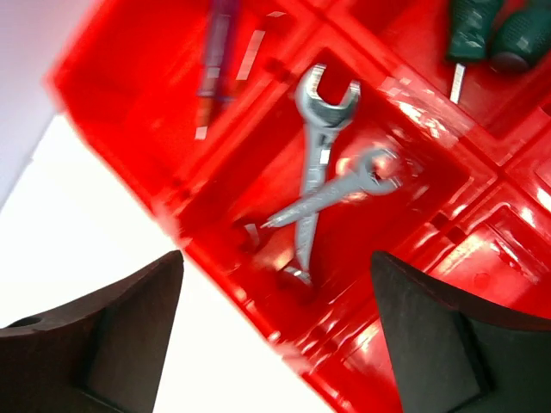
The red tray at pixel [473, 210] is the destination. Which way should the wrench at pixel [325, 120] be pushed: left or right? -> right
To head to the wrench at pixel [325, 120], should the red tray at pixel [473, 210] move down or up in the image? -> up
